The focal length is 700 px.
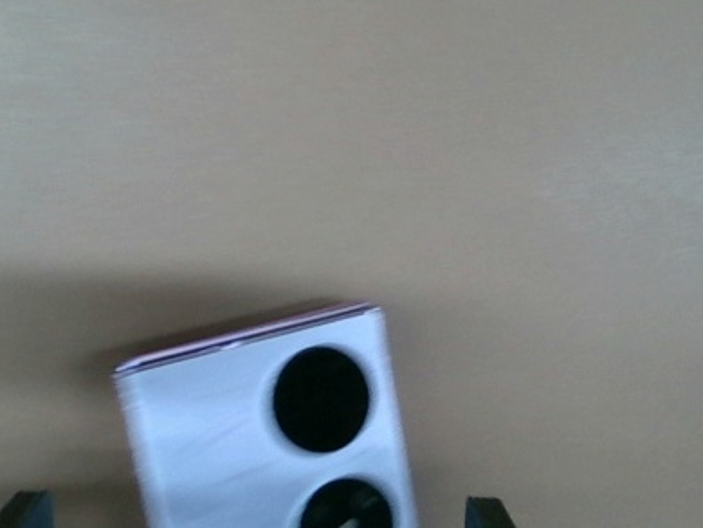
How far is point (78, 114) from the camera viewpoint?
0.596 feet

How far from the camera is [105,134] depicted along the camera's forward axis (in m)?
0.185

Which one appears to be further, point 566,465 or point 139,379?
point 566,465

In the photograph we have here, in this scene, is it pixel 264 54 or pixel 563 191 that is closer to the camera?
pixel 264 54

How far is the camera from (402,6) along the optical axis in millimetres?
210

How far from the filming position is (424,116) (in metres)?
0.216

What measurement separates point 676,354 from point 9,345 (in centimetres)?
22.3

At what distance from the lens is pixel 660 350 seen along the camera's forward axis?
0.257m

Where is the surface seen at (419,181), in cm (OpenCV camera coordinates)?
(2.1, -2.6, 21.8)

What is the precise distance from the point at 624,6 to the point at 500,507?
17.5cm

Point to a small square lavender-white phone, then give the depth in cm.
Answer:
(265, 492), 17.2 cm

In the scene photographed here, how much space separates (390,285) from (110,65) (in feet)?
0.340

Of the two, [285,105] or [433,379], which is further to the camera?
[433,379]

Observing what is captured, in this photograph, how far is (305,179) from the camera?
0.674 feet

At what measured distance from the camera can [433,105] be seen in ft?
0.712

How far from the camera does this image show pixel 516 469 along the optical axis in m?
0.240

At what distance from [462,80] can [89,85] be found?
112 mm

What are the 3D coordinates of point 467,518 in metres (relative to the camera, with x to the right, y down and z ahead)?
(0.023, 0.052, 0.145)
